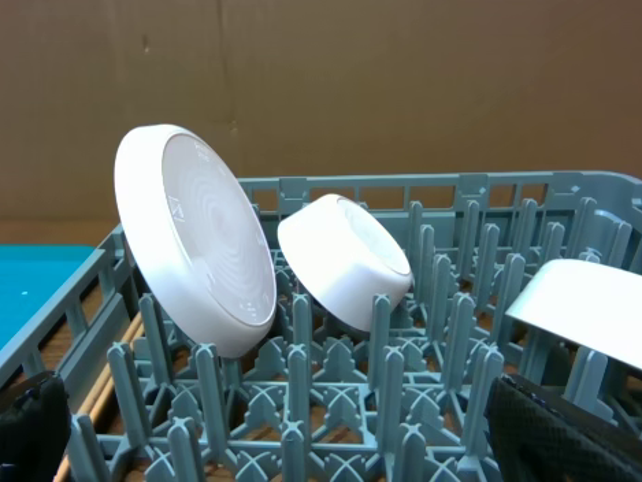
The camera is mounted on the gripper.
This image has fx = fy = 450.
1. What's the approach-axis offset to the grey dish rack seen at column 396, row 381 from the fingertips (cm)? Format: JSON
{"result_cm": 11.8}
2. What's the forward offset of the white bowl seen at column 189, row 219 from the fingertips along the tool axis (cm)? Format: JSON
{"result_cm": 19.2}
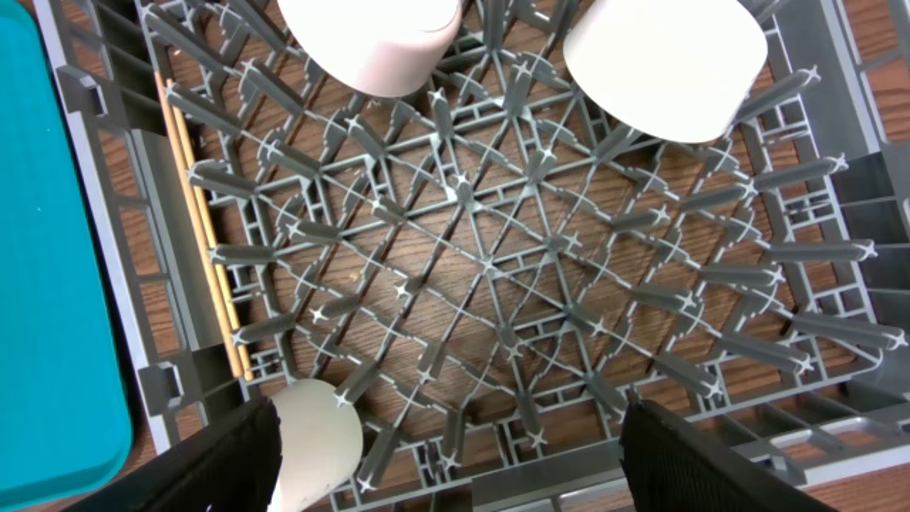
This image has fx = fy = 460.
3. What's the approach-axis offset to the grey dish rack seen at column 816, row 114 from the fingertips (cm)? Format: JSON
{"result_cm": 26.7}
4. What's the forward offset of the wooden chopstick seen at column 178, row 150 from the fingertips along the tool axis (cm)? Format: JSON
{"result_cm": 27.6}
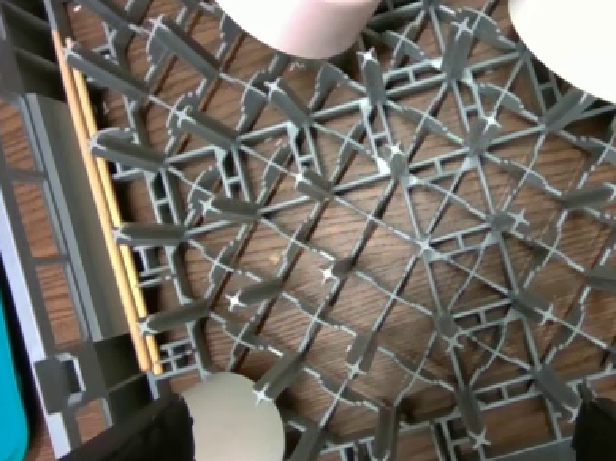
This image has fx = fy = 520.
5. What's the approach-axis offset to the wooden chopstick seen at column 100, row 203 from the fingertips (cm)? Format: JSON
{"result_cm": 25.0}
